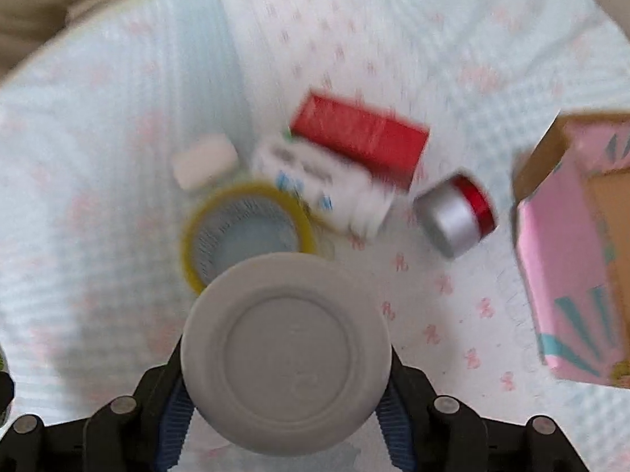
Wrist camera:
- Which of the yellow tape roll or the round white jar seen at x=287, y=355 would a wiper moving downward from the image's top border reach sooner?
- The yellow tape roll.
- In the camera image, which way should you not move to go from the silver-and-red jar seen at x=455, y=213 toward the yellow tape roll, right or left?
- Right.
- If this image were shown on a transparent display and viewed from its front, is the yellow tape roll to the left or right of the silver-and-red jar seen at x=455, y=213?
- Left.
